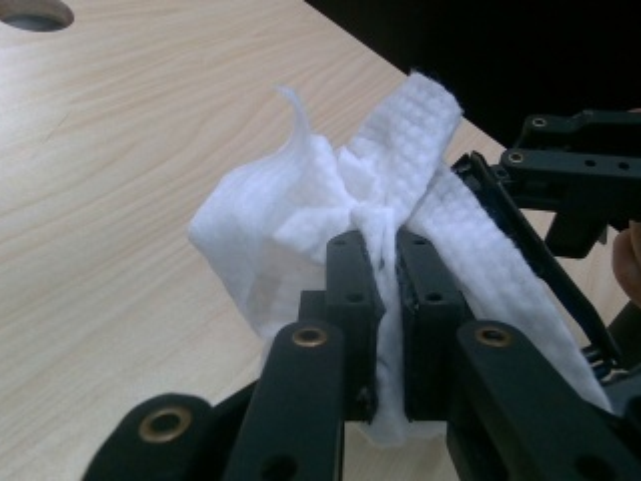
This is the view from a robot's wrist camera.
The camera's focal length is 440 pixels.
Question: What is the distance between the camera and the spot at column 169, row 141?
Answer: approximately 280 millimetres

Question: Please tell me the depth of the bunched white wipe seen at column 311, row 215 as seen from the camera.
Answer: approximately 116 millimetres

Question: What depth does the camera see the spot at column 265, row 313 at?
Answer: approximately 143 millimetres

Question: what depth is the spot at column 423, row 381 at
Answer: approximately 79 millimetres

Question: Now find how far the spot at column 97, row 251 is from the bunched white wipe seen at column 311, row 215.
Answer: approximately 152 millimetres

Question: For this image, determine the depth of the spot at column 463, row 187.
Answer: approximately 116 millimetres

